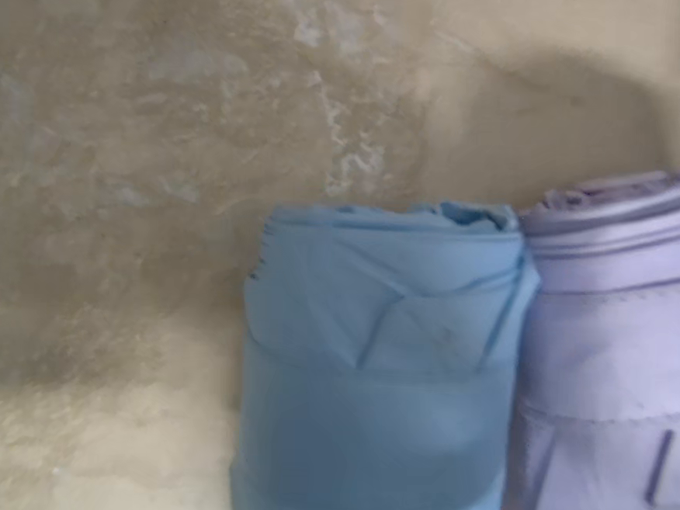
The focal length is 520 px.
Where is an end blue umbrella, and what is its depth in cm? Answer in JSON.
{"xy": [369, 386], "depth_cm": 9.3}
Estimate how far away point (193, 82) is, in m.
0.118
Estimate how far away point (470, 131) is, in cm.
13.4
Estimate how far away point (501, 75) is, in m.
0.134
